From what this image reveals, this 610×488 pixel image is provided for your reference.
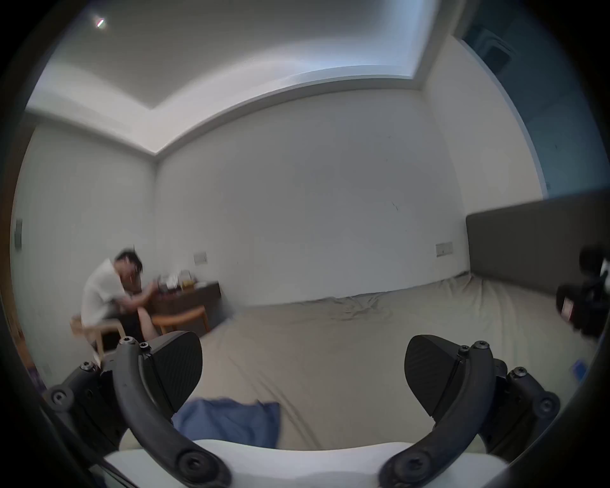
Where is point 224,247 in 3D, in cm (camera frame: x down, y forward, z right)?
(2.3, 157.2, -75.3)

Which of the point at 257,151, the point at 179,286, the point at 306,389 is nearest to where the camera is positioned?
the point at 306,389

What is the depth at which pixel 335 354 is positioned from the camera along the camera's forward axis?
0.640 m

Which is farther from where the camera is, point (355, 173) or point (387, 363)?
point (355, 173)

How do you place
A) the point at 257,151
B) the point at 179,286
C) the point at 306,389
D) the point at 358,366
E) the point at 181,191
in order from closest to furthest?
the point at 306,389 → the point at 358,366 → the point at 179,286 → the point at 257,151 → the point at 181,191

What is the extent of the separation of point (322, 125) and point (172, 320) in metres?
1.886

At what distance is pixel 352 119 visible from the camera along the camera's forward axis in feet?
4.251

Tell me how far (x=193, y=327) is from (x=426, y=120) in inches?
108.74

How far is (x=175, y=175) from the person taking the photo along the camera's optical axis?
172.0cm

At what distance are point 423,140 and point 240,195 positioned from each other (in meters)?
1.701

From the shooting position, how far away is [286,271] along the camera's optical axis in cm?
145.2

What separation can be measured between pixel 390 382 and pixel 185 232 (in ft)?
6.842

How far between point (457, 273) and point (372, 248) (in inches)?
31.52

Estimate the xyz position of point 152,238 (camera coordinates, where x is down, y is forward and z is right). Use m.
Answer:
(-0.074, 1.603, -1.773)

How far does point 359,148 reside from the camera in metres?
1.298

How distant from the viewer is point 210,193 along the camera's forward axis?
1.593m

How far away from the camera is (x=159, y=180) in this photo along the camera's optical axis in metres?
1.735

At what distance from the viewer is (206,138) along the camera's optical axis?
5.272 feet

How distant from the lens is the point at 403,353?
0.533 metres

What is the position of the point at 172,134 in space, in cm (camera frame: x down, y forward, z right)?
(-135.9, 155.7, -163.0)

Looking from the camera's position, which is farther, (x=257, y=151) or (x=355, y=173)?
(x=257, y=151)

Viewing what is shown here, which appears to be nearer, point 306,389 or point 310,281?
point 306,389

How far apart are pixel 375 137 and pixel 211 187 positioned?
1.590 m
